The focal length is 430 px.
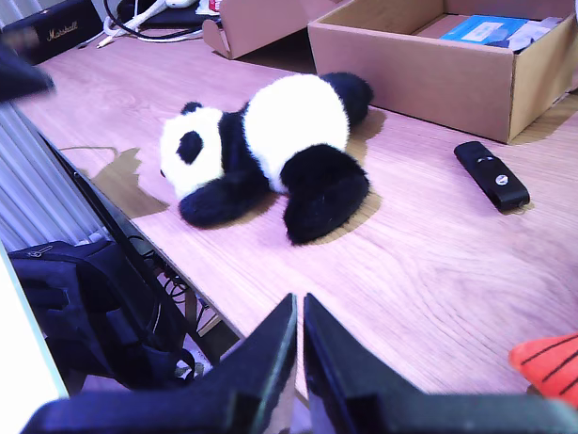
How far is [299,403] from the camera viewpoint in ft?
0.697

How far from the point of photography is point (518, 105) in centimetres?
29.4

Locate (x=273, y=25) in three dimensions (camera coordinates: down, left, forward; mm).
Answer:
(-213, 18, 476)

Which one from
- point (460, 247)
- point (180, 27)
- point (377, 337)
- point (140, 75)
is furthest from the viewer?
point (180, 27)

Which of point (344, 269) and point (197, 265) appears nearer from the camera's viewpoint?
point (344, 269)

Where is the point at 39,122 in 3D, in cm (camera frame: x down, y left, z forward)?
(-13.1, 34.6, 59.8)

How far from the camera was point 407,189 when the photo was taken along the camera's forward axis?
30.2cm

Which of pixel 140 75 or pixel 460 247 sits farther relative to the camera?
pixel 140 75

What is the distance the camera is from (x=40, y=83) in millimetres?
292

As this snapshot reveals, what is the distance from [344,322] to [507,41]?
13.50 inches

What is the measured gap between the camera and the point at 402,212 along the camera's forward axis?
287mm

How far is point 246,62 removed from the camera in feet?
1.868

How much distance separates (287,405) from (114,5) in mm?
1086

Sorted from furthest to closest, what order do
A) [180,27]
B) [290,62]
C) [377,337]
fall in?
1. [180,27]
2. [290,62]
3. [377,337]

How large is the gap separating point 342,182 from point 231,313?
0.361ft

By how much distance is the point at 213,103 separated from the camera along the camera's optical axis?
0.499m

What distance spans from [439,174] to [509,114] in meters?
0.061

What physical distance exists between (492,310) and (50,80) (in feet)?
1.032

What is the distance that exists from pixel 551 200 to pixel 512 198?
27 mm

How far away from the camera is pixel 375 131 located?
0.368 meters

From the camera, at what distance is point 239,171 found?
32.2 cm

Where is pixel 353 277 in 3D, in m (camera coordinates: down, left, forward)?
(0.036, -0.039, 0.256)

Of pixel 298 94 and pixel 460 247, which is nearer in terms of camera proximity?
pixel 460 247
